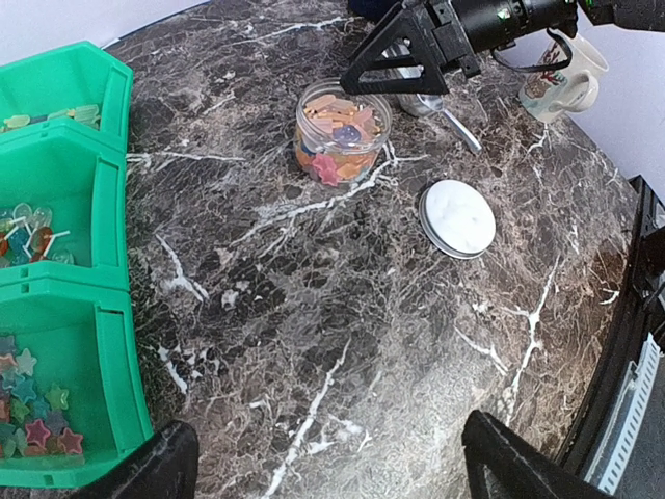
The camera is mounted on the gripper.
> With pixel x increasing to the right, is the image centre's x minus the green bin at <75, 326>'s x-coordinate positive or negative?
positive
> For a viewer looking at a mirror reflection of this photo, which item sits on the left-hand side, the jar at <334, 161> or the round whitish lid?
the round whitish lid
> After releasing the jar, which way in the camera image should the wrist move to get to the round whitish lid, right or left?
right
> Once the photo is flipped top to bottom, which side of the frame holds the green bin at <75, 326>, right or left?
left
